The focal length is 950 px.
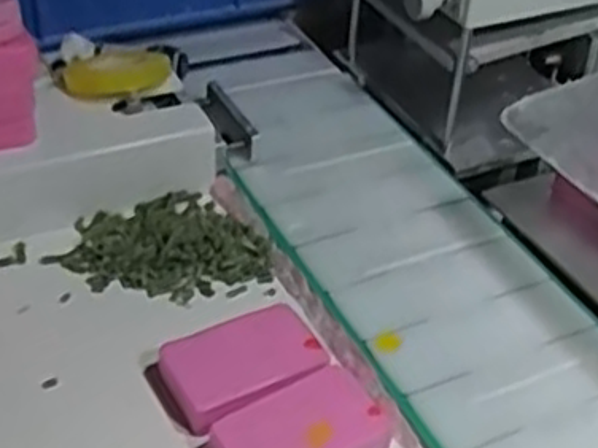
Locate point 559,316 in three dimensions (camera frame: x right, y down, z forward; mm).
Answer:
(131, 47, 474)

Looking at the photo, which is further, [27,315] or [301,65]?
[301,65]

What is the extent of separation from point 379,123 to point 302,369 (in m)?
0.235

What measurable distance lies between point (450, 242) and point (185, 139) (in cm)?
15.6

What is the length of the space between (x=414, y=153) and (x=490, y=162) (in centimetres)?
4.9

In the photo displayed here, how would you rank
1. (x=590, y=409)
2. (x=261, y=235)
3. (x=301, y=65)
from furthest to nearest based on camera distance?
(x=301, y=65)
(x=261, y=235)
(x=590, y=409)

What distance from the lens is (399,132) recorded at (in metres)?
0.607

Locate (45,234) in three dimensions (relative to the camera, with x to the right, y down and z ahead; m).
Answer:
(-0.136, 0.006, 0.519)

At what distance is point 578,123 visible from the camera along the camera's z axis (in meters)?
0.455

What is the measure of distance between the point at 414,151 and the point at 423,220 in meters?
0.067

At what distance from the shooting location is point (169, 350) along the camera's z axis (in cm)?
43.3

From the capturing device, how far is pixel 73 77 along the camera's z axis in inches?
21.64

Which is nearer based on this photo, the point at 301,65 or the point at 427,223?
the point at 427,223

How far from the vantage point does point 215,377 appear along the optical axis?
41.6 centimetres

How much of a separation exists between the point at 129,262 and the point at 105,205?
0.043 m

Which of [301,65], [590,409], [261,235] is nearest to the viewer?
[590,409]

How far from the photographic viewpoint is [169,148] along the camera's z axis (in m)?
0.525

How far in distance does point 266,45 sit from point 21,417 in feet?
1.251

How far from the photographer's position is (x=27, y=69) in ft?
1.583

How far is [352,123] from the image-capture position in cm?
61.0

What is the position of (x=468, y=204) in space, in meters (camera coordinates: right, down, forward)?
(0.098, -0.011, 0.552)

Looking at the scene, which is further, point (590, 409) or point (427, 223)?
point (427, 223)

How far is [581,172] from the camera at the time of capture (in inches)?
16.85
